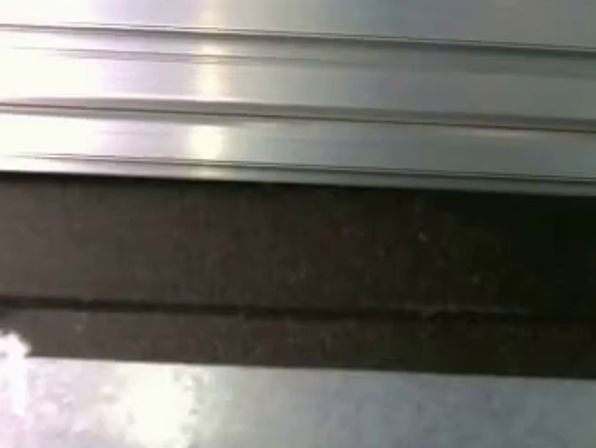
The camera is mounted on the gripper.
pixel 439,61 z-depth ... 0.211 m
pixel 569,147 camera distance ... 0.206 m
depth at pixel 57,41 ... 0.226 m
